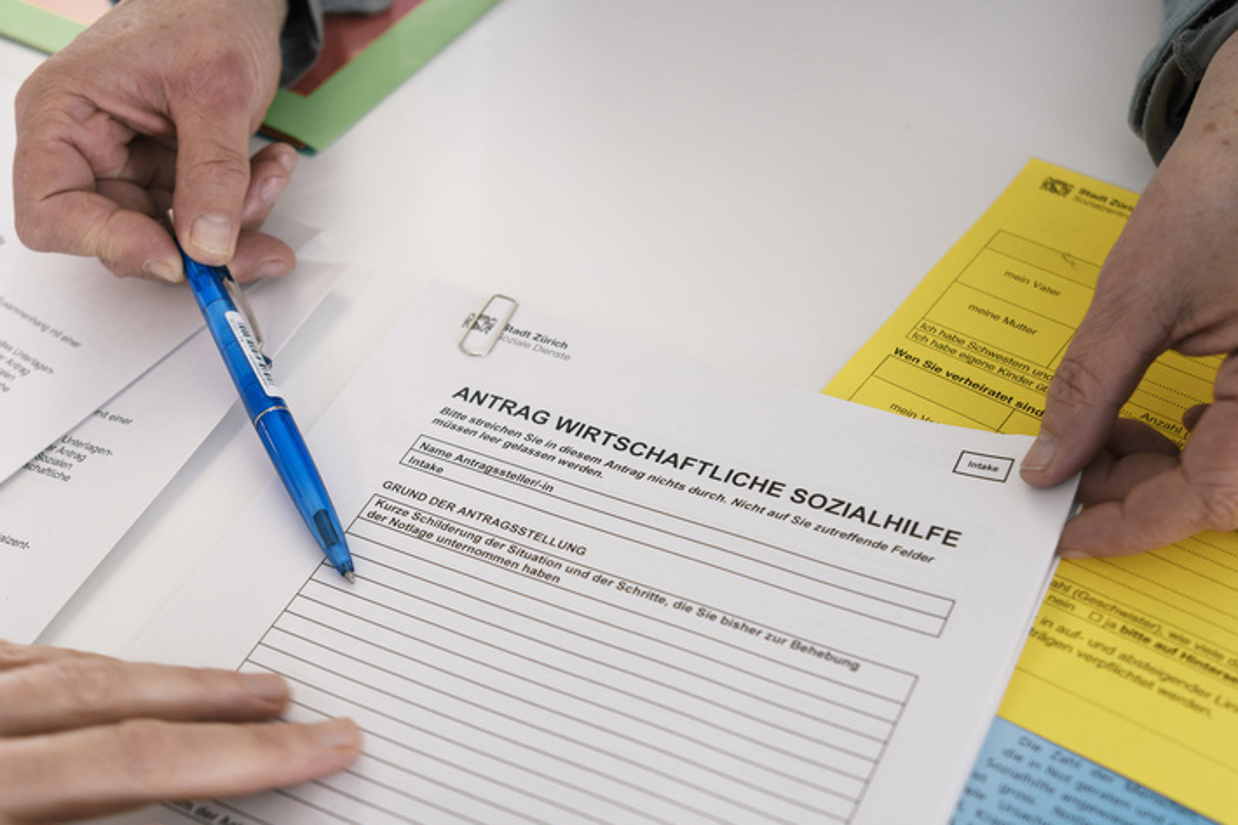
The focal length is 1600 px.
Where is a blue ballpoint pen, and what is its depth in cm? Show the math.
Location: (265, 405)
Edge pixels: (176, 246), (349, 579)
Size in the image = √((349 − 176)² + (579 − 246)²) = 375 px
Physical size ≈ 10.5 cm
Depth = focal length × physical size / size in the image = 1600 × 10.5 / 375 = 44.8 cm
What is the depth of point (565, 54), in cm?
57.6
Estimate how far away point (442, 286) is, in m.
0.496
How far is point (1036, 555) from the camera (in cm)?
41.1
